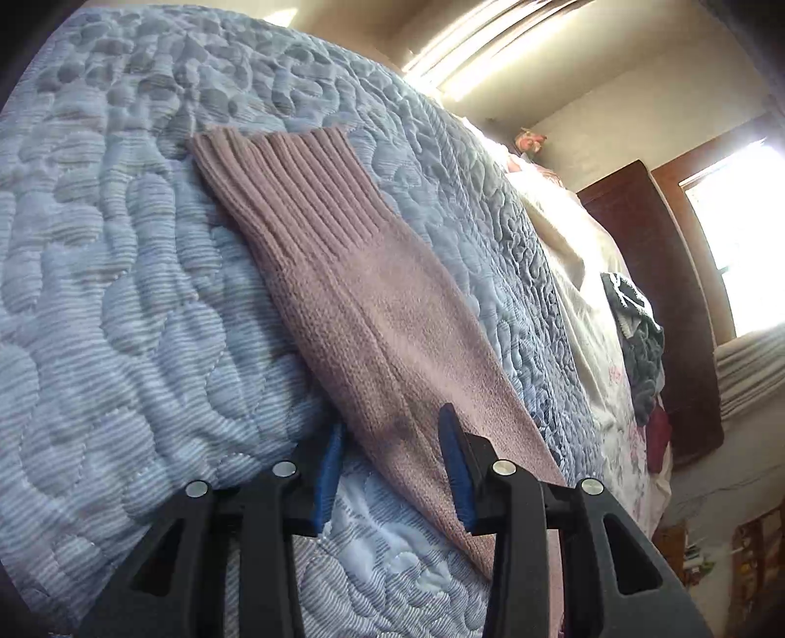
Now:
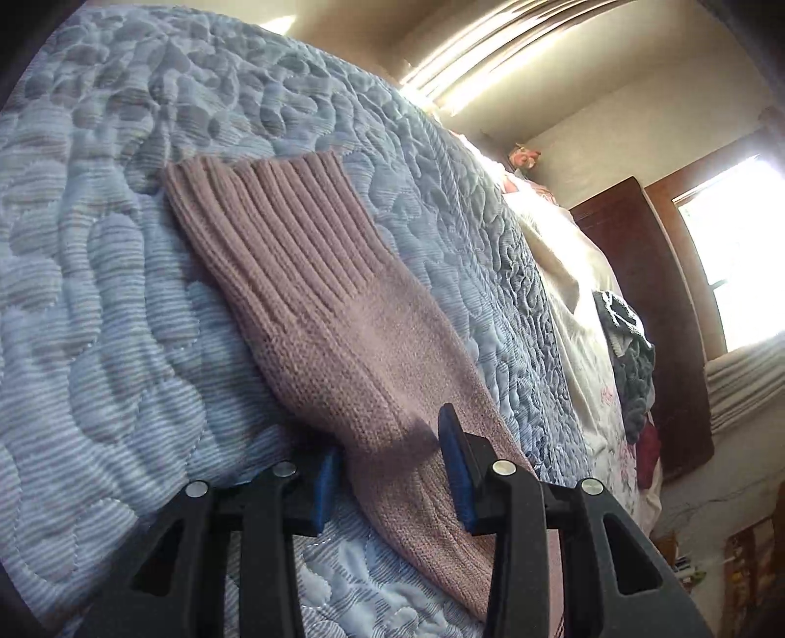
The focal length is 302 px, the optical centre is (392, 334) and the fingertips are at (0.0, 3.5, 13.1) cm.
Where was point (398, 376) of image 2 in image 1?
[398, 318]
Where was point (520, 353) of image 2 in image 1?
[521, 316]
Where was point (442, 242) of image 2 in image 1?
[441, 208]
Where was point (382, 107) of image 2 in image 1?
[383, 90]
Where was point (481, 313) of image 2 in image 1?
[480, 272]
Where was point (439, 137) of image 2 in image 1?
[439, 116]
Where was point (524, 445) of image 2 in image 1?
[528, 405]
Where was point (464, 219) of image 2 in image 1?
[465, 191]
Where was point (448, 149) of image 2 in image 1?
[447, 127]
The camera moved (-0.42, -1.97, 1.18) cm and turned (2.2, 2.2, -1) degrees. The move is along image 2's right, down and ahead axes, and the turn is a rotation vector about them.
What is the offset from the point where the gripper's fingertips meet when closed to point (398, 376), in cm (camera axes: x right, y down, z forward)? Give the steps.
Match in image 1: (398, 318)
Lens distortion: small
Without the rotation = (398, 318) rotated by (-2.2, -2.2, 1) degrees = (387, 330)
Parallax in y = 330 - 376 = -46 px
Pixels from centre = 330 - 334 = -4 px
Depth = (focal length * move down - pixels from centre * move ahead) / parallax = (302 * (-1.97) - (-4) * 1.18) / (-46) = (-594.94 - (-4.72)) / (-46) = -590.22 / (-46) = 12.8 cm
Right of the camera = (x - centre x) * depth / focal length = (398 - 392) * 12.8 / 302 = 0.3 cm
Down from the camera = (y - centre y) * depth / focal length = (376 - 334) * 12.8 / 302 = 1.8 cm
Offset = (right, down, depth) - fingertips = (0.3, 1.8, 12.8) - (0.0, 3.5, 13.1) = (0.3, -1.7, -0.3) cm
Would closing now pinch that exact spot? maybe
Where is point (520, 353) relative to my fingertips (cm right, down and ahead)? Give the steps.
Match in image 1: (521, 316)
Lens distortion: too large to triangulate
Estimated depth ≈ 22.9 cm
Right of the camera ≈ 10.4 cm
Down from the camera ≈ 1.6 cm
Offset = (right, down, depth) - fingertips = (10.4, 1.6, 22.9) - (0.0, 3.5, 13.1) = (10.4, -1.9, 9.8) cm
Would closing now pinch that exact spot? no
